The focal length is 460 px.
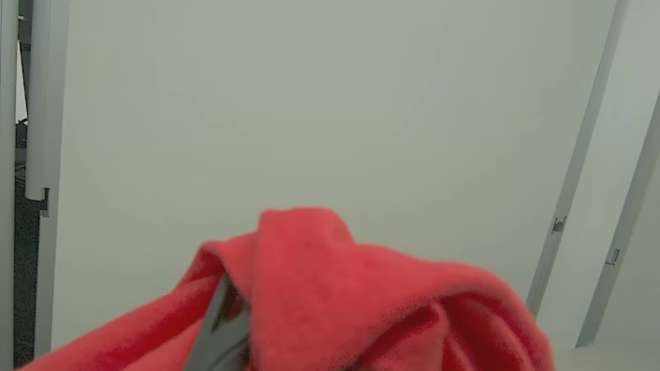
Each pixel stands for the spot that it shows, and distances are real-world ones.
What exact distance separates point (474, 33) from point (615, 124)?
0.381m

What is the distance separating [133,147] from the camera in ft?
1.720

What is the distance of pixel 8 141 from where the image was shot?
1.473ft

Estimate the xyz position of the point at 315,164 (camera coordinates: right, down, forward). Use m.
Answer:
(-0.024, -0.030, 0.693)

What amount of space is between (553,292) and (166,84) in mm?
954

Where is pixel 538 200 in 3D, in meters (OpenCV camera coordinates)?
(0.463, 0.036, 1.100)

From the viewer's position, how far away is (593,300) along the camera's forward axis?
1001mm

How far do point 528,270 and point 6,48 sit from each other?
1134 mm

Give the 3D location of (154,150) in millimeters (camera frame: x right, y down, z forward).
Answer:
(-213, -43, 540)

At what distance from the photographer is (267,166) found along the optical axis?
2.108 feet

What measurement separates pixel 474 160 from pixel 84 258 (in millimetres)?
704

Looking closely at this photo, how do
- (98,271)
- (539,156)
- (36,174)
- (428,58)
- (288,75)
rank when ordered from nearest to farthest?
(36,174)
(98,271)
(288,75)
(428,58)
(539,156)

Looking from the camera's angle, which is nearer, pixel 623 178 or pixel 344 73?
pixel 344 73

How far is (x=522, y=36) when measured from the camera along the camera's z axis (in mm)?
909

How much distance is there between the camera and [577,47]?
1.030 metres

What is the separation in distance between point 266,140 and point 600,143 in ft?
2.414

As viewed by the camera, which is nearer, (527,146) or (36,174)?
(36,174)

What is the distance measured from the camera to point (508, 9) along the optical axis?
86.8 cm

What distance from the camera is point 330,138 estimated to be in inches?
27.47

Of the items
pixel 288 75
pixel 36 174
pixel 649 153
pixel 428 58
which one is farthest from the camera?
pixel 649 153

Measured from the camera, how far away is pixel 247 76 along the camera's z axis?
595 mm

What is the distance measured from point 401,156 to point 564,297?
1.846 ft

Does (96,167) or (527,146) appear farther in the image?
(527,146)
